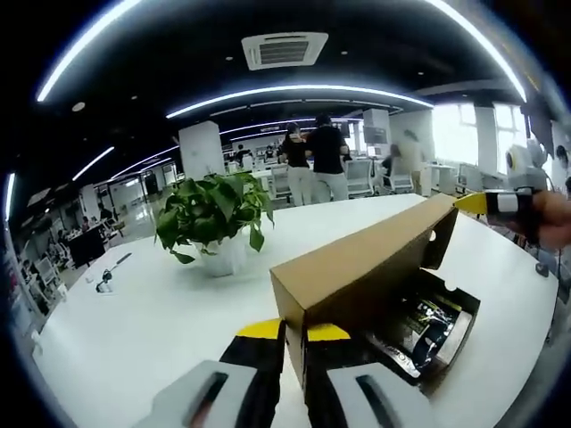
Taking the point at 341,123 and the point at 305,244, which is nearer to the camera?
the point at 305,244

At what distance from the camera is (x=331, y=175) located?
81.39 inches

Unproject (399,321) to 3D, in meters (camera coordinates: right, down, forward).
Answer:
(0.177, 0.149, 0.257)

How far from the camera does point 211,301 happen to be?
0.430 m

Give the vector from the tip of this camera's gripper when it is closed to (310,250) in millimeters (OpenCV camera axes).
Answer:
(54, 6, 491)

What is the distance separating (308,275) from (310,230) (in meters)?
0.657

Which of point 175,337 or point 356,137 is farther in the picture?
point 356,137

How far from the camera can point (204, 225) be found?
40.3cm

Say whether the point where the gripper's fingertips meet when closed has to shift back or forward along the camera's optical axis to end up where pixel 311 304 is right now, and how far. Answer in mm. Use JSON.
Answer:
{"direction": "back", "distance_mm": 38}

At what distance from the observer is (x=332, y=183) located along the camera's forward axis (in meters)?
2.113

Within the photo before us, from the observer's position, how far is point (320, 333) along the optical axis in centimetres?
8.7

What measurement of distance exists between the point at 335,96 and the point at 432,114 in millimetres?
2725

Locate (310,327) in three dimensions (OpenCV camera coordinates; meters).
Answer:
(0.008, 0.051, 0.091)

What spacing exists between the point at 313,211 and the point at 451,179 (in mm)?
4180

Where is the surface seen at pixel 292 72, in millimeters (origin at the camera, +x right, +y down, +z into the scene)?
(-44, -3140, 2685)

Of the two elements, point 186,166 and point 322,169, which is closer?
point 322,169

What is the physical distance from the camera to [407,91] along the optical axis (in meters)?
3.009

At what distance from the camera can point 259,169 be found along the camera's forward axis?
5.083 metres

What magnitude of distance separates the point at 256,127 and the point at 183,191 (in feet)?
18.418

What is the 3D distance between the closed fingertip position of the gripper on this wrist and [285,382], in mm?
220

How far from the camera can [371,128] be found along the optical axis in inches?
116.90

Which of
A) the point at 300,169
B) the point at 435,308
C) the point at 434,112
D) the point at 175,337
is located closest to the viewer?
the point at 435,308

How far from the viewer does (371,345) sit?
0.240 meters

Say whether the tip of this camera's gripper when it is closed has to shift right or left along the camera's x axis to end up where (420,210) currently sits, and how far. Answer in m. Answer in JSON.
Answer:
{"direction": "right", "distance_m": 0.140}

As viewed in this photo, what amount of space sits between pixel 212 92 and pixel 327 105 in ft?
10.968

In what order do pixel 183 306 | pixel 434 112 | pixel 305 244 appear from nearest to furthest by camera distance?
1. pixel 183 306
2. pixel 305 244
3. pixel 434 112

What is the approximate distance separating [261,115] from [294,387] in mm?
6124
